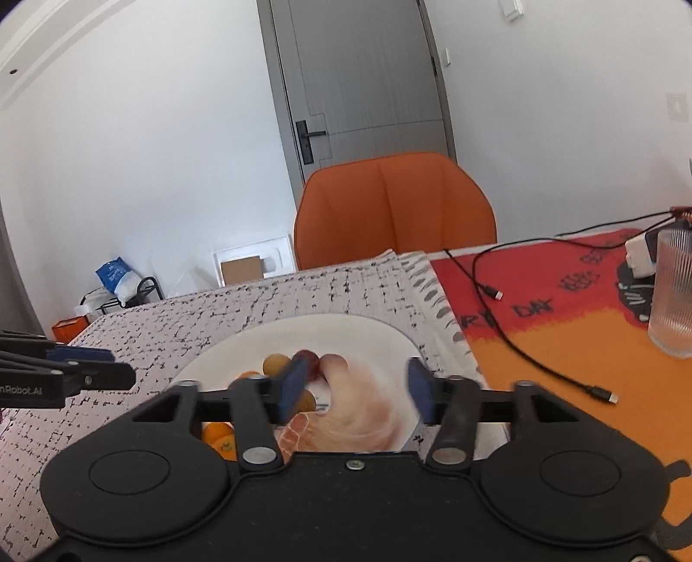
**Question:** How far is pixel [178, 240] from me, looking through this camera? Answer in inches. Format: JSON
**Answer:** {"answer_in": 67.1}

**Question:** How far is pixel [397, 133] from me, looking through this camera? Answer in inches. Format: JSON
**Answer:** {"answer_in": 60.4}

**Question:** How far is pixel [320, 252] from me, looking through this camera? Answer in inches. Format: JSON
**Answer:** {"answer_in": 27.7}

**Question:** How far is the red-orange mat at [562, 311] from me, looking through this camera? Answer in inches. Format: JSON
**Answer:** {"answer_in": 11.5}

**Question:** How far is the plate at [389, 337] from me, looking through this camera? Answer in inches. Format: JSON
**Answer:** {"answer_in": 9.8}

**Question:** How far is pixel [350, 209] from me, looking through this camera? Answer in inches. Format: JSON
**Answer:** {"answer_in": 29.3}

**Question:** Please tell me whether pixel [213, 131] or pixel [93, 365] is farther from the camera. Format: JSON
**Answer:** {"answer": "pixel [213, 131]"}

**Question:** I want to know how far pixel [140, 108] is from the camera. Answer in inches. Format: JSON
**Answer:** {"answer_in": 53.8}

